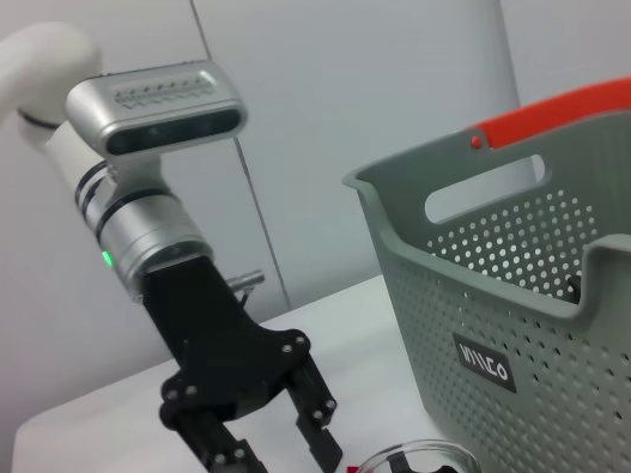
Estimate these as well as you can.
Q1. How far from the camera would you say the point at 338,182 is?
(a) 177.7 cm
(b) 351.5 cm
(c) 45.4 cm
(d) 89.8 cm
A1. d

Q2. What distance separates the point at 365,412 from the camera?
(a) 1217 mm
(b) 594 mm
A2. b

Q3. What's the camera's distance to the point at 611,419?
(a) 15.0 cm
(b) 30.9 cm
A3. b

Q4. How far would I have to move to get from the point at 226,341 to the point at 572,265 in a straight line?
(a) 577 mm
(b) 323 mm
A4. b

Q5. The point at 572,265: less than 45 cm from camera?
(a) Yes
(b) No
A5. b

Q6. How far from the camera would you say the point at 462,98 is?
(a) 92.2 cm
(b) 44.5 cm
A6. a

